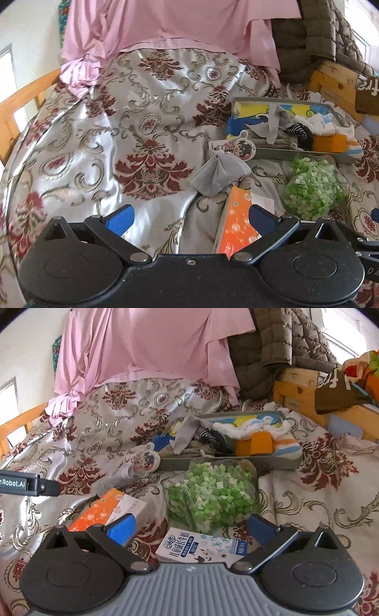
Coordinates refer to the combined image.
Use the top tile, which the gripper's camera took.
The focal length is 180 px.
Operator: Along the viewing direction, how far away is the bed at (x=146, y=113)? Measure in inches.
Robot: 18.4 in
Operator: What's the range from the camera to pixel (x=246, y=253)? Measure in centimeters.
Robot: 6.1 cm
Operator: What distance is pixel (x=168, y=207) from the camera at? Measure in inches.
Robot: 10.1 in
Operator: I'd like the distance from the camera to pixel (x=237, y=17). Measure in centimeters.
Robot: 68.2 cm
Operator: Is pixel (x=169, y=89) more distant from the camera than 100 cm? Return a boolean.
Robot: false
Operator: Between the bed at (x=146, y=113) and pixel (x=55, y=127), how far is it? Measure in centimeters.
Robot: 25.4 cm
